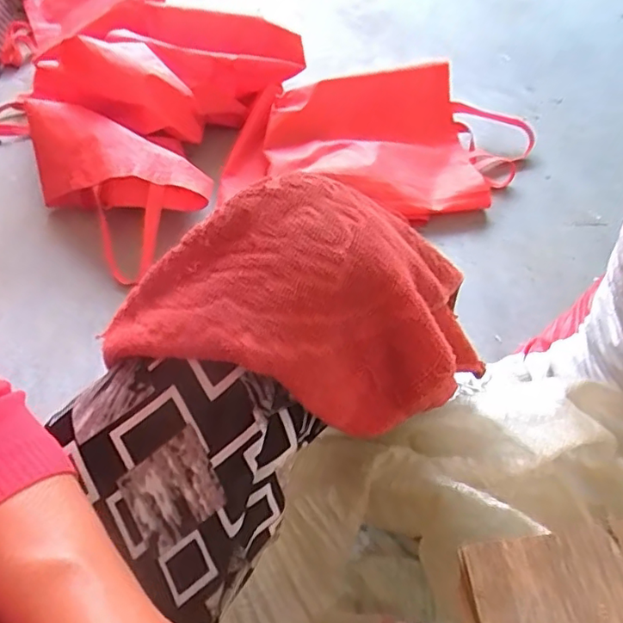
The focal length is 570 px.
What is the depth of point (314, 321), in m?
0.316
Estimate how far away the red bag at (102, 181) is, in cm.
97.3
